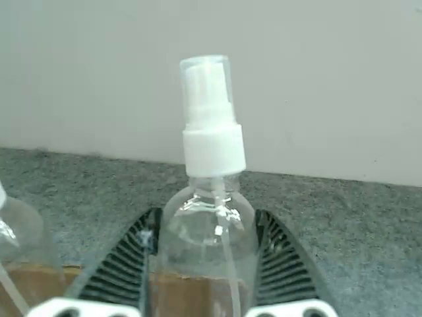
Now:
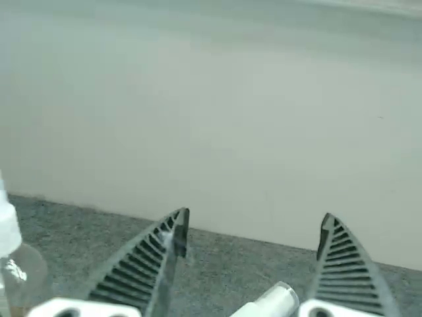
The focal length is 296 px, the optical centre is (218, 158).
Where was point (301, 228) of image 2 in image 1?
[322, 156]
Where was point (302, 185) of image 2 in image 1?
[323, 108]
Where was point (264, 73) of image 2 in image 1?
out of view
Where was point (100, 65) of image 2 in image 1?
out of view
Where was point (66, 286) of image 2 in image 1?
[76, 234]
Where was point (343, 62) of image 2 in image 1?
out of view
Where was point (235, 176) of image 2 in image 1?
[245, 104]
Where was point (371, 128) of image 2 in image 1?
[405, 28]
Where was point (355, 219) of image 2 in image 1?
[383, 140]
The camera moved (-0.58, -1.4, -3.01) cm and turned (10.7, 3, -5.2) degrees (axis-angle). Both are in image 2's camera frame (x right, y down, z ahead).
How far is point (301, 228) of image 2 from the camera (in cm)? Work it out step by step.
In image 1: (322, 156)
Lens distortion: small
Corrected for the turn = (322, 156) rotated by (-10.7, -3, 5.2) degrees = (304, 220)
Shift in y = 220 - 228 = -8 px, too small to triangulate
Depth by eye: about 32.3 cm
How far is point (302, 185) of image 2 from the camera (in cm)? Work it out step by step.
In image 1: (323, 108)
Lens distortion: small
Corrected for the turn = (323, 108) rotated by (-10.7, -3, 5.2) degrees = (306, 173)
Shift in y = 173 - 185 = -12 px
Pixels from centre = 173 - 158 = 15 px
Depth = (focal length * move down - pixels from centre * move ahead) / shift = (296 * (-1.4) - 15 * (-3.01)) / (-12) = (-414.4 - (-45.15)) / (-12) = -369.25 / (-12) = 30.8 cm
